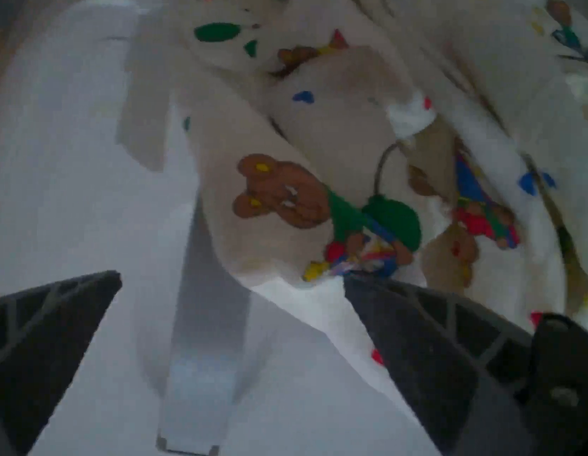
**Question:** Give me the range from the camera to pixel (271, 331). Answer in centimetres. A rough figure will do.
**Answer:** 16 centimetres

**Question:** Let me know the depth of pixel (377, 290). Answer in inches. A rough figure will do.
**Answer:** 4 inches

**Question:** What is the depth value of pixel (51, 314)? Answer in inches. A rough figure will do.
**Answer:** 3 inches

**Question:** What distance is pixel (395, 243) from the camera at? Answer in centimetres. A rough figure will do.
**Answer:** 12 centimetres

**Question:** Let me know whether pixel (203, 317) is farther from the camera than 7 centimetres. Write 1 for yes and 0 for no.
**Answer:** 1

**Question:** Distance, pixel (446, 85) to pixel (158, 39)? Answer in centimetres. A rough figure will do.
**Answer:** 17 centimetres

